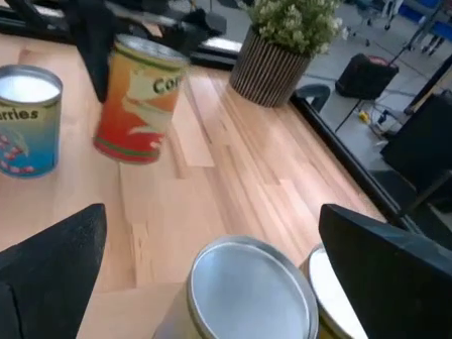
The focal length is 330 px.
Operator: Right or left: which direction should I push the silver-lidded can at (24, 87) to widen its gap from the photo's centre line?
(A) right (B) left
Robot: B
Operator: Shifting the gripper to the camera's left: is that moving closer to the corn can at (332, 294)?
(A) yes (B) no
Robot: B
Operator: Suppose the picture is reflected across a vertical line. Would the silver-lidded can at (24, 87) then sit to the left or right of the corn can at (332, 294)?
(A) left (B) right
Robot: B
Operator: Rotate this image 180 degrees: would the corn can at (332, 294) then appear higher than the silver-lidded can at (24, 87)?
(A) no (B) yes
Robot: B
